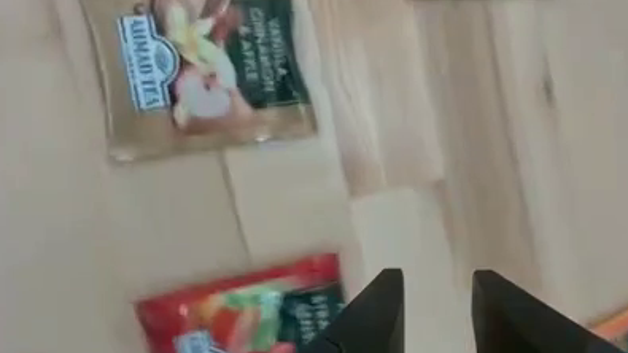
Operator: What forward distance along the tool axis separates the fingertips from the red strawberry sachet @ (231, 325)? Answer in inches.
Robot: 3 inches along the approach axis.
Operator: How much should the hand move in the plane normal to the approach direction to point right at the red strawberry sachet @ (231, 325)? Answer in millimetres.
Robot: It's 71 millimetres to the left and 59 millimetres down.
